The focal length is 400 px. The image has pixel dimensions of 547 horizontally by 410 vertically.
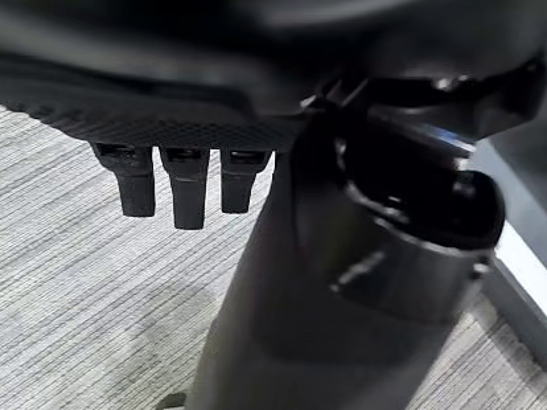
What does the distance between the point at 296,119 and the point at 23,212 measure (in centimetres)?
51.0

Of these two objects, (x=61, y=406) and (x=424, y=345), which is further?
(x=61, y=406)

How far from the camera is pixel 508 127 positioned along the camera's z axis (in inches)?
3.07

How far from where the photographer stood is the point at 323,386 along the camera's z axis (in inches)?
3.43

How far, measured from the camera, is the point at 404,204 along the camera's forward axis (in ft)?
0.251

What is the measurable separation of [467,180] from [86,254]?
1.630 feet

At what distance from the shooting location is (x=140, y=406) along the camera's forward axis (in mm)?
473

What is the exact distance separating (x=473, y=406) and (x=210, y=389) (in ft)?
2.068

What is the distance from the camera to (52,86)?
2.39 inches

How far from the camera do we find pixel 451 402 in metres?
0.592

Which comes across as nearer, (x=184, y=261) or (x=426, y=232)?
(x=426, y=232)

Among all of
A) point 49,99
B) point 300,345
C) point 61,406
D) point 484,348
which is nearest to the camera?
point 49,99

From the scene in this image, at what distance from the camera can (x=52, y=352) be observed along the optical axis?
1.489 ft

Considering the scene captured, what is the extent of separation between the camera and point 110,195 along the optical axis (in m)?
0.516

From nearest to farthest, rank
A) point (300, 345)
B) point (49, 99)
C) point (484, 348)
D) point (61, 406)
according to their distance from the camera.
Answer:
point (49, 99) < point (300, 345) < point (61, 406) < point (484, 348)

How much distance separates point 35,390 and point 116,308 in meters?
0.127

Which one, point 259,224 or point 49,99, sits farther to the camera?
point 259,224

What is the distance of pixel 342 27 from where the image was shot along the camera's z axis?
5.7 centimetres

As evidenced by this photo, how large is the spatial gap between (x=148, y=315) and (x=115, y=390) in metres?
0.096

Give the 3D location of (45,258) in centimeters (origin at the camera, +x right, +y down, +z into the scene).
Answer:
(-28.3, 6.6, 47.5)

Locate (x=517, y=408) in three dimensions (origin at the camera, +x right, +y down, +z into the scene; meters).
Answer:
(0.366, 0.306, 0.626)

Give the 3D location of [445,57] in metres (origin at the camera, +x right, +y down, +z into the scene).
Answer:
(0.025, -0.022, 0.063)

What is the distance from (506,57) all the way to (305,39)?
0.103 ft
